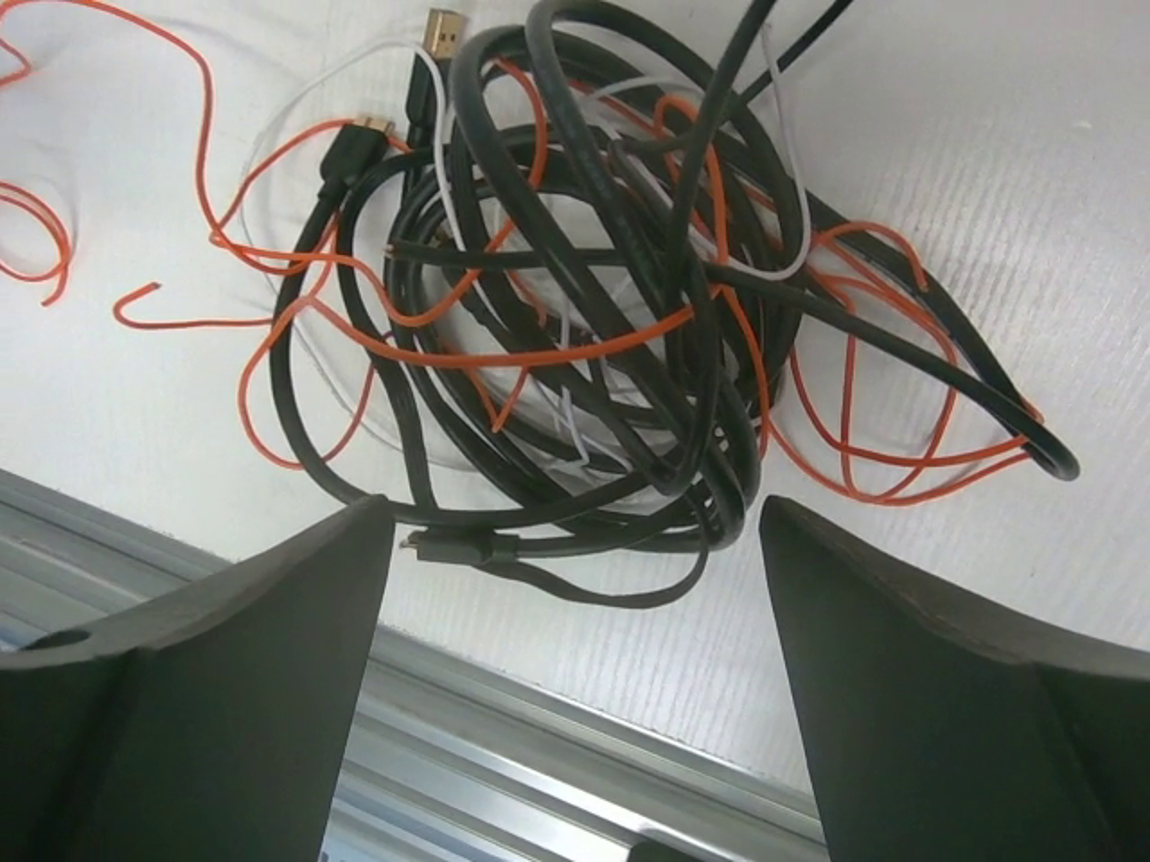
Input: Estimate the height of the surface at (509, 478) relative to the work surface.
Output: Its height is 0.7 inches.
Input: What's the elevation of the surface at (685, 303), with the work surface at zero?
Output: It's 2.6 inches up.
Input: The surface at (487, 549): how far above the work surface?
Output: Its height is 2.3 inches.
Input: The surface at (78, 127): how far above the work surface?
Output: It's 0.0 inches up.
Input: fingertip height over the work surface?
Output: I'd estimate 3.3 inches.
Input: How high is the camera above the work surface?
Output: It's 8.5 inches up.
